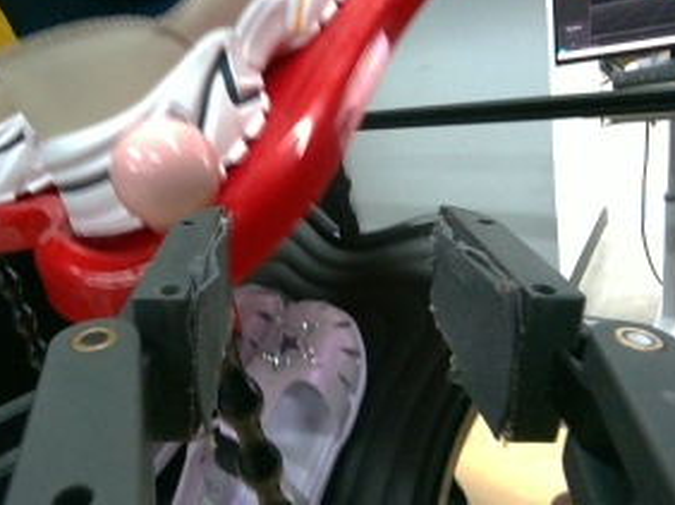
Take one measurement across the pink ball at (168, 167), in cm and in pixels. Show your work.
Physical size ≈ 3.5 cm
Opposite edges: (118, 197), (209, 144)
Apparent size = √((209 - 118)² + (197 - 144)²) = 105 px
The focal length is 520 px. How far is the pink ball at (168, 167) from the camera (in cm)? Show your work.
Distance = focal length × physical size / apparent size = 520 × 3.5 / 105 = 17.3 cm
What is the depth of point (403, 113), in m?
1.154
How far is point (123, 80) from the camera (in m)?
0.177
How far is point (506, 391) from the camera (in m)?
0.074
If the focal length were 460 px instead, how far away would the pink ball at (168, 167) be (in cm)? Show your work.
Distance = focal length × physical size / apparent size = 460 × 3.5 / 105 = 15.3 cm
